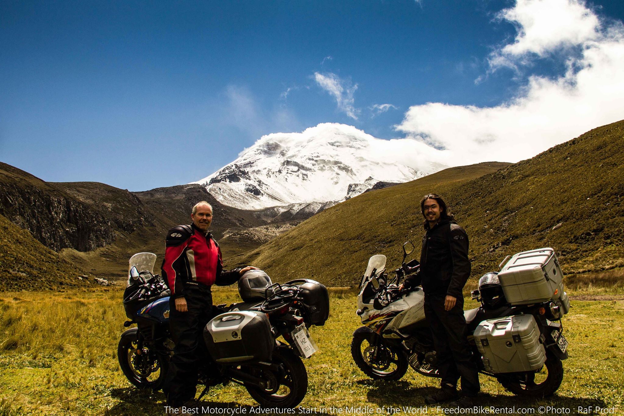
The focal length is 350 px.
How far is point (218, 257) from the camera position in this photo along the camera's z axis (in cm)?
576

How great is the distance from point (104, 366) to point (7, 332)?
2.42 metres

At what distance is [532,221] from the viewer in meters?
39.3

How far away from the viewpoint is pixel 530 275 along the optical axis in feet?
15.5

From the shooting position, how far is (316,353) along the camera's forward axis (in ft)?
27.0

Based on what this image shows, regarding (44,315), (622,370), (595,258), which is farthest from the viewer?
(595,258)

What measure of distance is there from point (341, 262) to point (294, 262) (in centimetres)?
1284

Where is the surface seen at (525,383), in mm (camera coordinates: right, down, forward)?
(3148, 2589, 5121)

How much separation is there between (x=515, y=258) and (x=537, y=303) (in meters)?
0.71

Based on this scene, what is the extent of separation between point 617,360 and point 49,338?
11220mm

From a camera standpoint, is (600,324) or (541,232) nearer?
(600,324)

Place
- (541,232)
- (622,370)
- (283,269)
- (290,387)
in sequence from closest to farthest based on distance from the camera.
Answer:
1. (290,387)
2. (622,370)
3. (541,232)
4. (283,269)

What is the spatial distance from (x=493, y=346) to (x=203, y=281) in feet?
14.0

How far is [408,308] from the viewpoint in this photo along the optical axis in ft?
19.0

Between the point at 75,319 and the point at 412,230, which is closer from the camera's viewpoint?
the point at 75,319

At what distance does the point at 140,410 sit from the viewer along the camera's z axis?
504 centimetres

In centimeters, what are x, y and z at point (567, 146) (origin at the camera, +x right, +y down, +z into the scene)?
(3841, -924, 5222)

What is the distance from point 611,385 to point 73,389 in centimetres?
819

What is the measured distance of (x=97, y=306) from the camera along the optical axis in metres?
11.8

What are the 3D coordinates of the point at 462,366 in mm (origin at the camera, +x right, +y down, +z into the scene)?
(2212, 2335, 5125)

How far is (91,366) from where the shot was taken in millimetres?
6883

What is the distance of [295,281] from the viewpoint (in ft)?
18.1

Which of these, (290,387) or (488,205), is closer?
(290,387)
